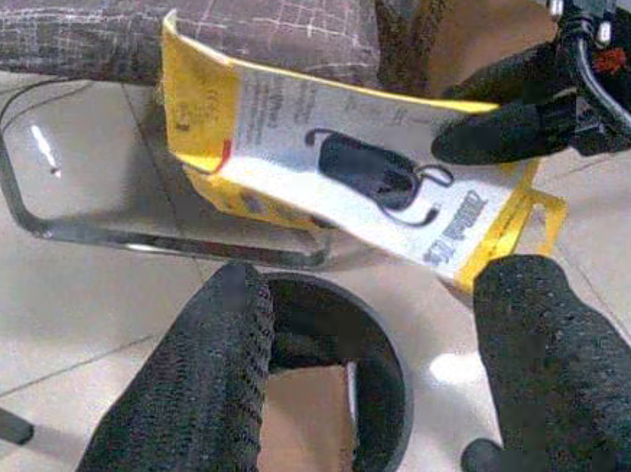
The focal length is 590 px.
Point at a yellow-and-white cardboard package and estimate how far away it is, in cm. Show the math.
Location: (272, 142)
Endpoints: (165, 106), (560, 221)
Apparent size = √((560 − 165)² + (221 − 106)²) = 411 px
True size ≈ 18.8 cm
Distance = focal length × true size / apparent size = 590 × 18.8 / 411 = 27.0 cm
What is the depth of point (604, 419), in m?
0.06
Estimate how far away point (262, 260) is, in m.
0.86
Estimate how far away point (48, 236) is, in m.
0.85
